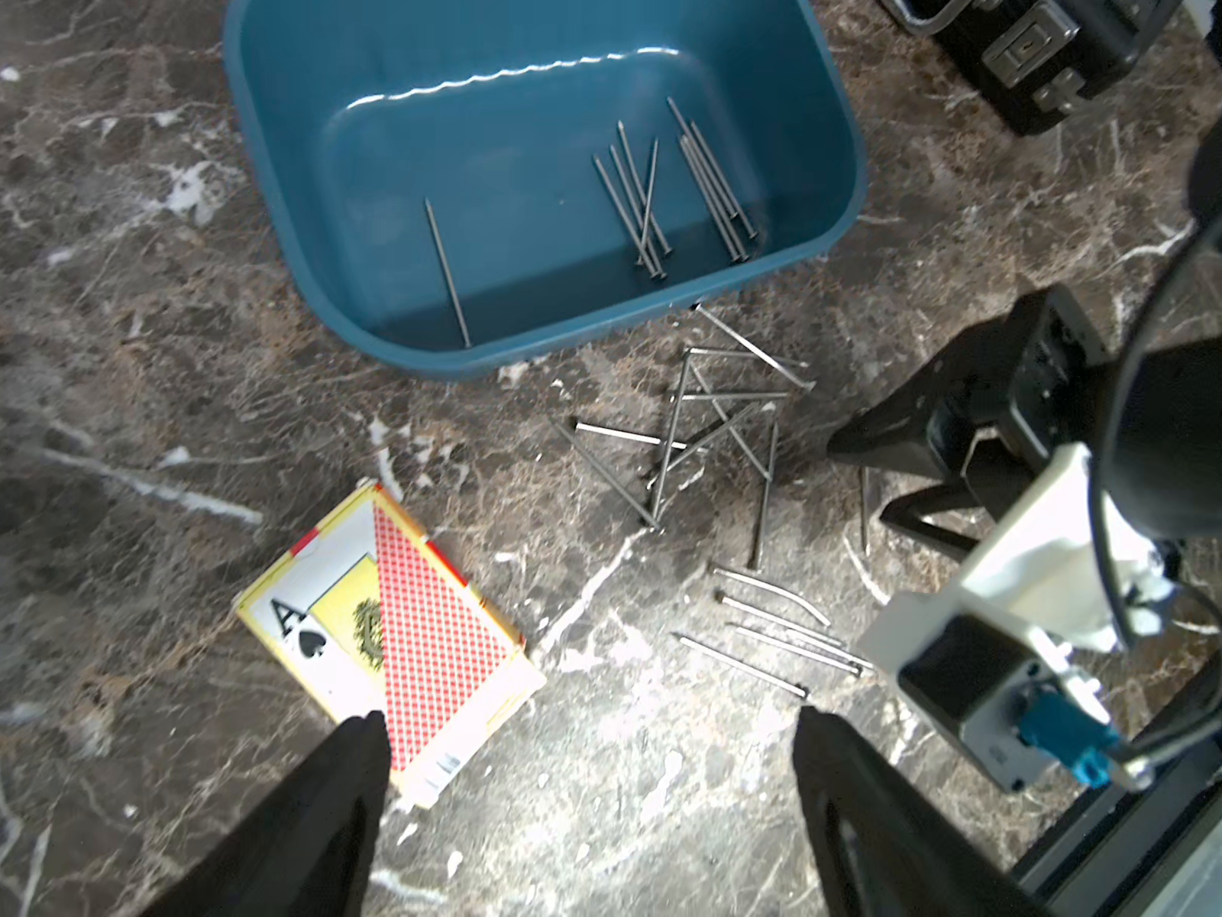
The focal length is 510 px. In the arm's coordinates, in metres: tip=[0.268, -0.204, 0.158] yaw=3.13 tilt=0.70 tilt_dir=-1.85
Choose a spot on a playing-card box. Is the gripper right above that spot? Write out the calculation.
Playing-card box: pixel (389, 626)
Spot straight below the gripper: (525, 630)
Offset right in the picture ≈ -0.055 m
Offset up in the picture ≈ 0.004 m
Picture right, in the arm's axes = (cos(yaw), sin(yaw)) = (cos(3.13), sin(3.13)) = (-1.000, 0.012)
Picture up, in the arm's axes = (-sin(yaw), cos(yaw)) = (-0.012, -1.000)
Move = offset right · picture right + offset up · picture up = -0.055 · (-1.000, 0.012) + 0.004 · (-0.012, -1.000) = (0.055, -0.005) m
New position = tip + move = (0.268, -0.204) + (0.055, -0.005) = (0.323, -0.209) m
Distance to move = √(0.055² + (-0.005)²) = 0.055 m
Lined up (within 0.02 m)? 0.055 ≥ 0.02, so no
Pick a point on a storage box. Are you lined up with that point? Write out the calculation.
Storage box: pixel (475, 134)
Spot straight below the gripper: (525, 630)
Offset right in the picture ≈ -0.031 m
Offset up in the picture ≈ 0.227 m
Picture right, in the arm's axes = (cos(yaw), sin(yaw)) = (cos(3.13), sin(3.13)) = (-1.000, 0.012)
Picture up, in the arm's axes = (-sin(yaw), cos(yaw)) = (-0.012, -1.000)
Move = offset right · picture right + offset up · picture up = -0.031 · (-1.000, 0.012) + 0.227 · (-0.012, -1.000) = (0.028, -0.227) m
New position = tip + move = (0.268, -0.204) + (0.028, -0.227) = (0.296, -0.431) m
Distance to move = √(0.028² + (-0.227)²) = 0.229 m
Lined up (within 0.02 m)? 0.229 ≥ 0.02, so no
